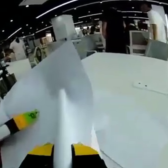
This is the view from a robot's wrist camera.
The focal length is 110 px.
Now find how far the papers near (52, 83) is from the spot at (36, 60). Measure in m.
2.408
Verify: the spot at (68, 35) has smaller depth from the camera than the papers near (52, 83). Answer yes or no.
no
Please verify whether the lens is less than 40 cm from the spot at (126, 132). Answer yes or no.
yes
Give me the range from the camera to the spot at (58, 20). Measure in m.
5.795
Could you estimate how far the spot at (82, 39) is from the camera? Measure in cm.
329.4
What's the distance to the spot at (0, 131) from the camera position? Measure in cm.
13.1
